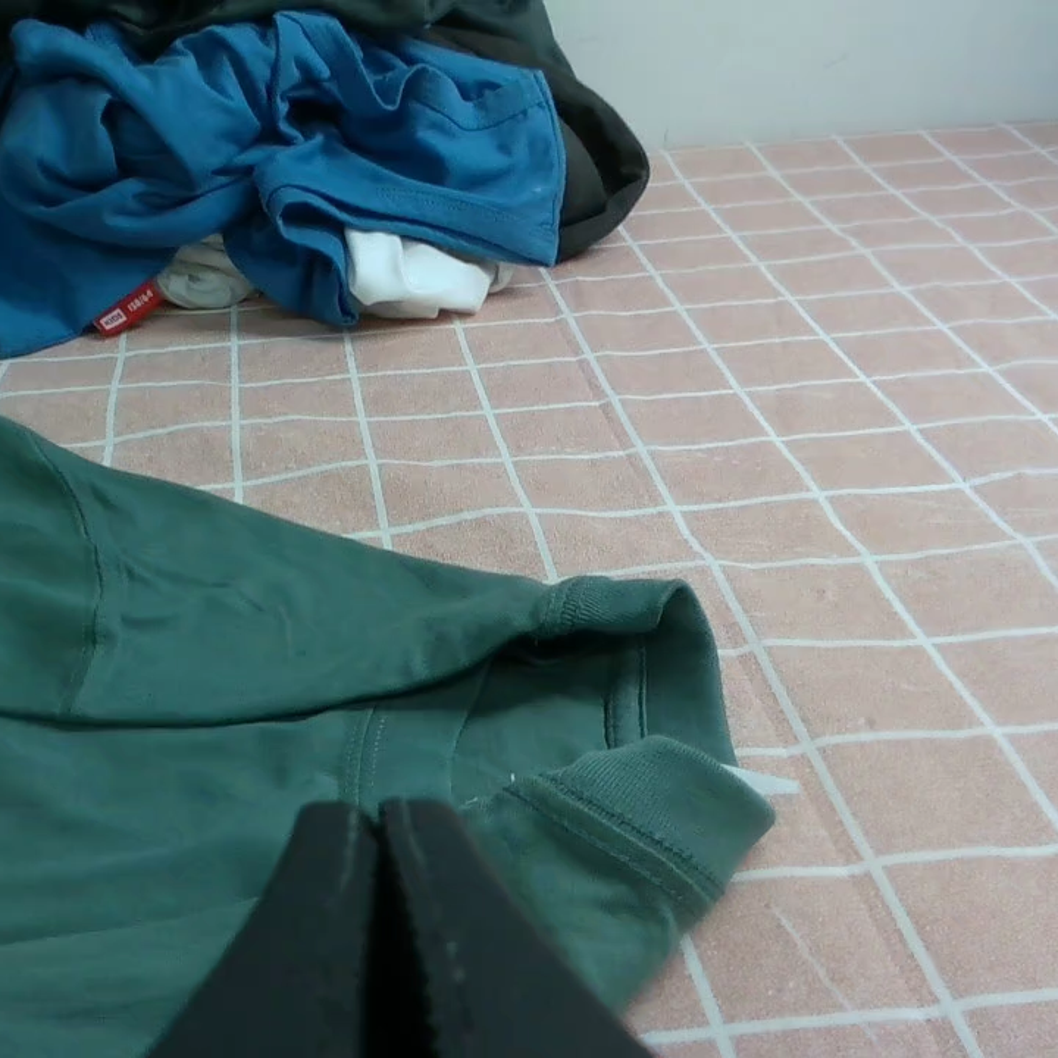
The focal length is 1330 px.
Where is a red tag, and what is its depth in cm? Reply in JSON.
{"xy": [146, 299], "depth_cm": 57.4}
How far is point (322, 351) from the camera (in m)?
0.553
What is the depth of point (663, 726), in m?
0.355
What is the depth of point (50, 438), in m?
0.503
